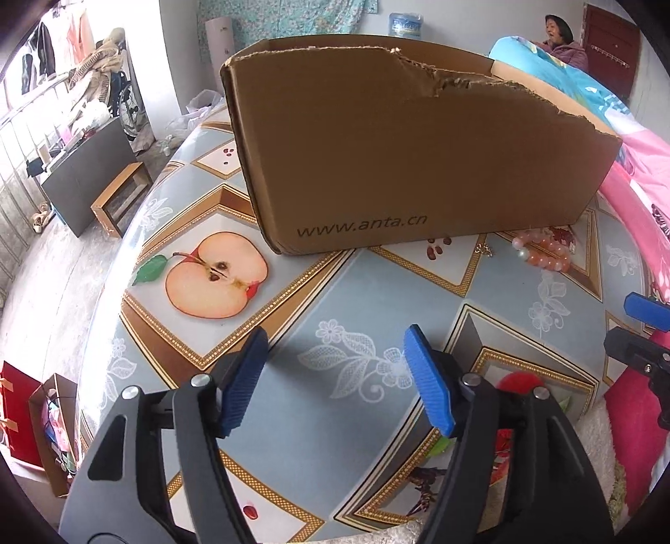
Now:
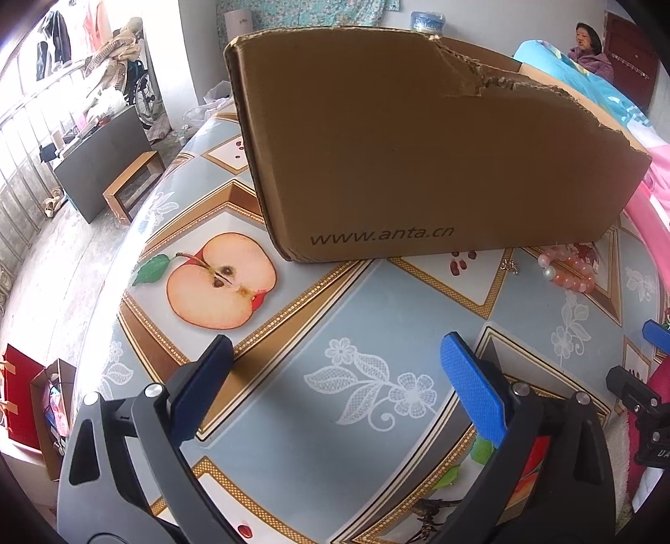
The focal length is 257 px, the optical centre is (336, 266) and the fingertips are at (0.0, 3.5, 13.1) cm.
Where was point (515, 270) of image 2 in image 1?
[490, 253]
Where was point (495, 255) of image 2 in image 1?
[469, 240]
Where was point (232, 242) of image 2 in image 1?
[225, 240]
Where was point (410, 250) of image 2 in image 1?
[388, 238]
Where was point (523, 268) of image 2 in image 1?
[497, 251]
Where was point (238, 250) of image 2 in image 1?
[231, 246]
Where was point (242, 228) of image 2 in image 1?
[233, 227]
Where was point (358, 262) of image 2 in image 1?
[341, 252]
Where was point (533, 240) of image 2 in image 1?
[505, 225]
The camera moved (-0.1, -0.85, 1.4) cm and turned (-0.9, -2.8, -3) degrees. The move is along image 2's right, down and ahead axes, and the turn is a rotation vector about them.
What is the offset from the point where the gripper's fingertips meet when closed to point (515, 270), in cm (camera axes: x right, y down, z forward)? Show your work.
Match in image 1: (490, 253)
Lens distortion: too large to triangulate
Depth by eye ≈ 13.8 cm
Right of the camera ≈ 11.6 cm
Down from the camera ≈ 0.3 cm
Offset = (right, down, depth) − fingertips = (11.6, 0.3, 13.8) − (0.0, 3.5, 13.1) = (11.6, -3.2, 0.7) cm
Would the fingertips close on that exact spot? no
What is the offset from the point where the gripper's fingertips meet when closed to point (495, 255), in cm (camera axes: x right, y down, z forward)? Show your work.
Match in image 1: (469, 240)
Lens distortion: too large to triangulate
Depth by eye ≈ 14.6 cm
Right of the camera ≈ 10.4 cm
Down from the camera ≈ -0.7 cm
Offset = (right, down, depth) − fingertips = (10.4, -0.7, 14.6) − (0.0, 3.5, 13.1) = (10.4, -4.2, 1.5) cm
Would the fingertips close on that exact spot? no
